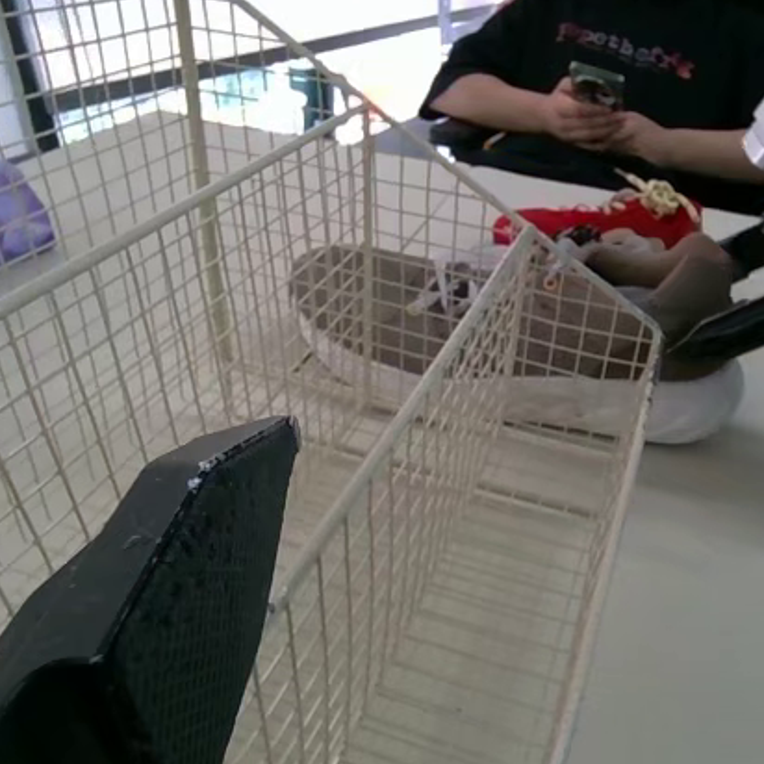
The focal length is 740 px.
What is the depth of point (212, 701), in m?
0.07
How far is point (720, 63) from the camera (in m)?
1.15
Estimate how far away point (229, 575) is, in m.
0.08
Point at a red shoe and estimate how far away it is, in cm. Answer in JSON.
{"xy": [653, 210], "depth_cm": 56.1}
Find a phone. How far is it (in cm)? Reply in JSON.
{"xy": [599, 88], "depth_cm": 98.4}
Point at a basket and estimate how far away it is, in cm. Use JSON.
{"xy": [455, 516], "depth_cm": 34.9}
